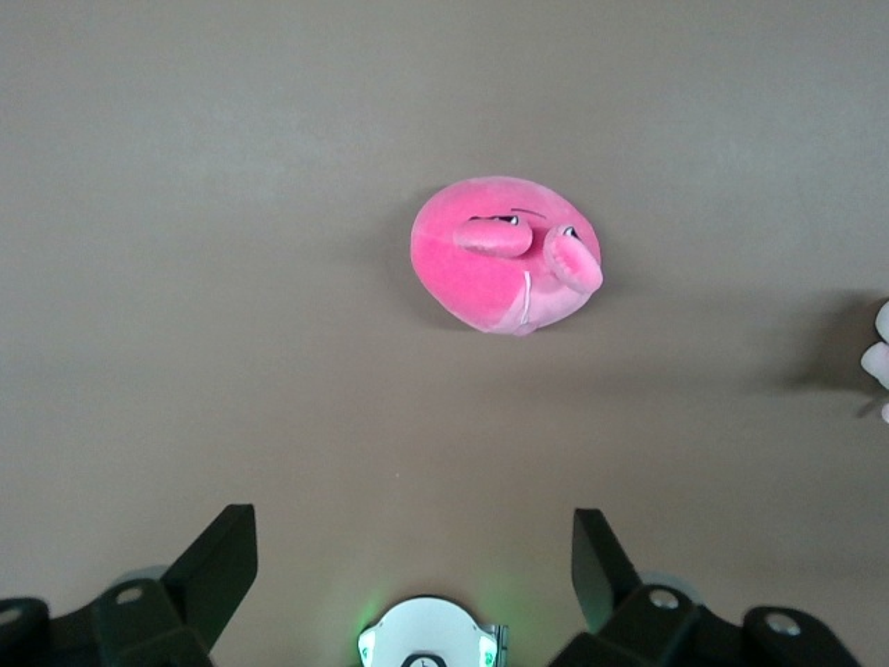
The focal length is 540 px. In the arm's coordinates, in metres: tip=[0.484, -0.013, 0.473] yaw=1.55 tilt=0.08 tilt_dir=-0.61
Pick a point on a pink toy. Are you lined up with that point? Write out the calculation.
Pink toy: at (507, 256)
Where the gripper would land: (458, 331)
Error right in the picture ≈ 0.045 m
Error up in the picture ≈ 0.085 m
Picture right, in the arm's axes = (cos(yaw), sin(yaw)) = (cos(1.55), sin(1.55)) = (0.021, 1.000)
Picture up, in the arm's axes = (-sin(yaw), cos(yaw)) = (-1.000, 0.021)
Move = error right * picture right + error up * picture up = 0.045 * (0.021, 1.000) + 0.085 * (-1.000, 0.021) = (-0.084, 0.047) m
Goal = tip + move = (0.484, -0.013) + (-0.084, 0.047) = (0.400, 0.034) m
Length of the move = sqrt((-0.084)^2 + 0.047^2) = 0.096 m
Lined up (within 0.02 m)? 0.096 >= 0.02, so no
